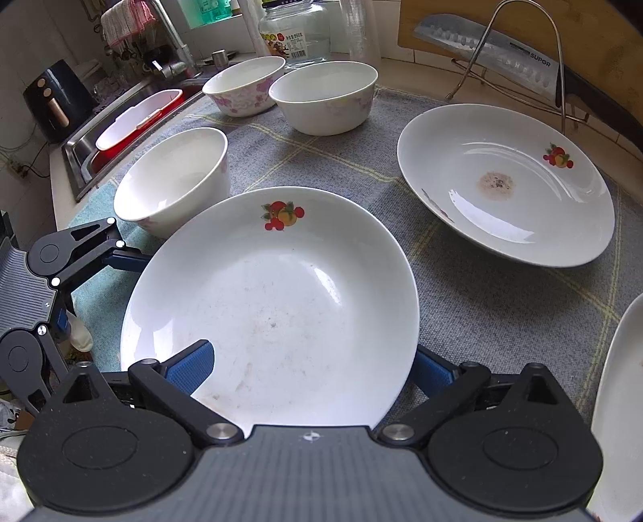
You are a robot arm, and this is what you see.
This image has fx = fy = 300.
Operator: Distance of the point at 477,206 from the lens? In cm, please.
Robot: 19.0 centimetres
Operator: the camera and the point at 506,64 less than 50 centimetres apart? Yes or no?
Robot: yes
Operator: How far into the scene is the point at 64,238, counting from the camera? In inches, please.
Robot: 7.0 inches
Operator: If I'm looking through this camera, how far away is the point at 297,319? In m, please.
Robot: 0.177 metres
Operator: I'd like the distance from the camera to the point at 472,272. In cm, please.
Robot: 17.2 centimetres
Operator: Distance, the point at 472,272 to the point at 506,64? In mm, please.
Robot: 240 millimetres
